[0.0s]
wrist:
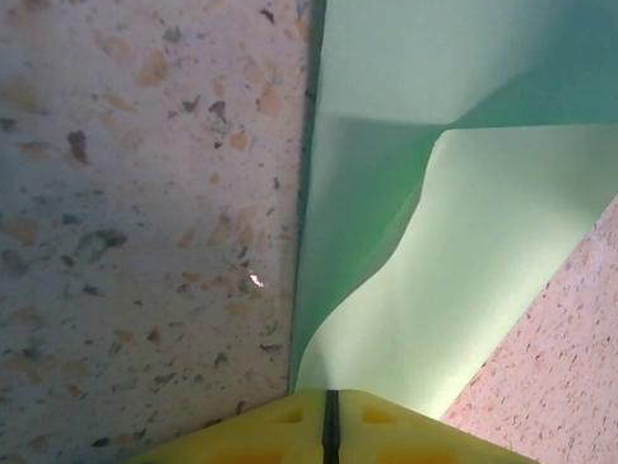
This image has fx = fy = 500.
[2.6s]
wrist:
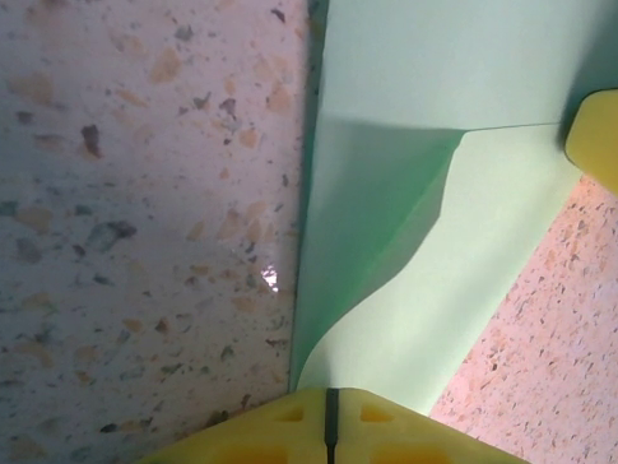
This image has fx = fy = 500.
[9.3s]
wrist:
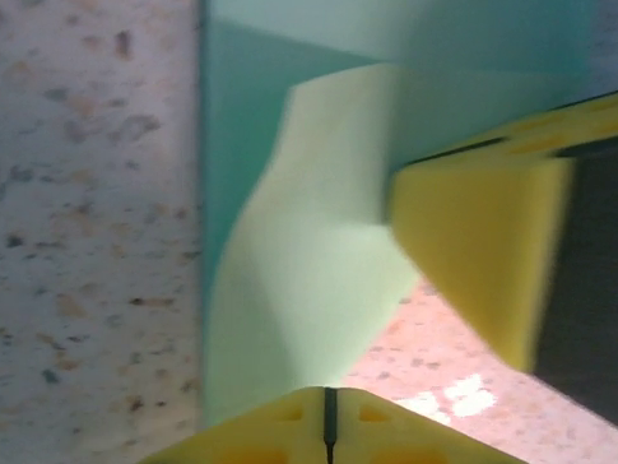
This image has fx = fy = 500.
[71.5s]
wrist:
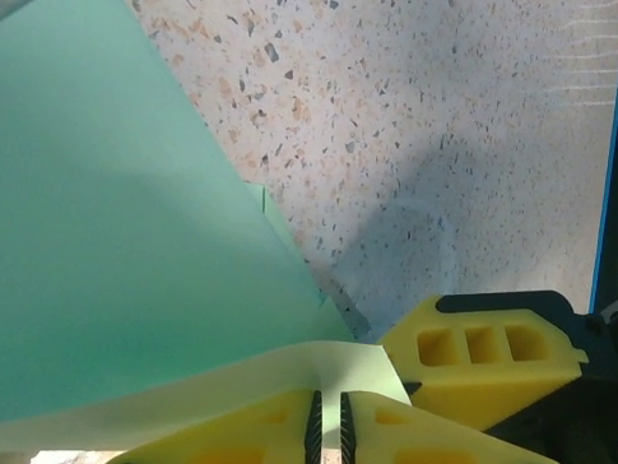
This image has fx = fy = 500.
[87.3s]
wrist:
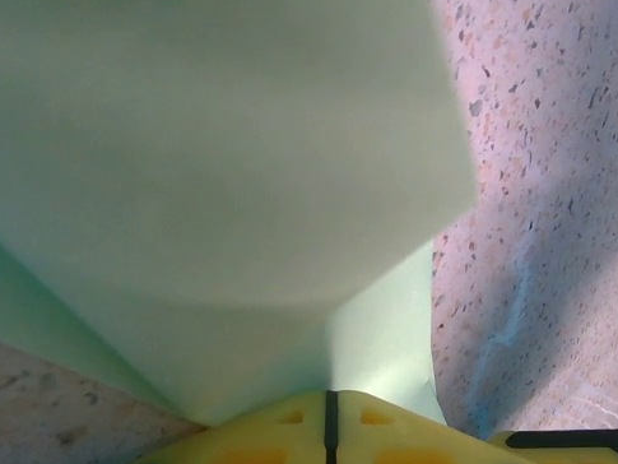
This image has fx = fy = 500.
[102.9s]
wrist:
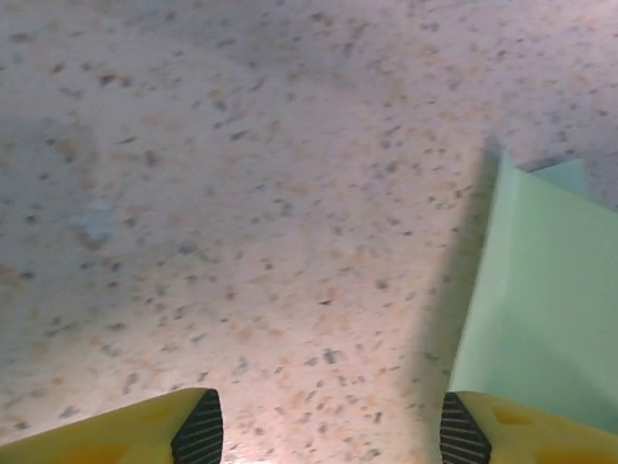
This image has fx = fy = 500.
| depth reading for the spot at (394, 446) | 159 mm |
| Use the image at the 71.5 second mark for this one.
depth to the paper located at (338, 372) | 92 mm |
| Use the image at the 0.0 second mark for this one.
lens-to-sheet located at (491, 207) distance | 107 mm |
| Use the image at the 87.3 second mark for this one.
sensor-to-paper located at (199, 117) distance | 61 mm |
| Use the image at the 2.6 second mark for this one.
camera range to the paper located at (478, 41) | 88 mm |
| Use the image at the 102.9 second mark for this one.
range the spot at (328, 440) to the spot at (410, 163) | 86 mm |
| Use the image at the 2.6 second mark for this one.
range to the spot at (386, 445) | 69 mm |
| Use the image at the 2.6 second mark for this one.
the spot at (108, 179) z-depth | 61 mm |
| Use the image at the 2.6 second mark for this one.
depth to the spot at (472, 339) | 115 mm |
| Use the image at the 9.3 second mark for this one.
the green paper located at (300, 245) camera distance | 96 mm |
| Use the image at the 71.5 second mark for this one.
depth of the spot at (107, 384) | 95 mm |
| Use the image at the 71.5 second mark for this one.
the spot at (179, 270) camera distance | 106 mm |
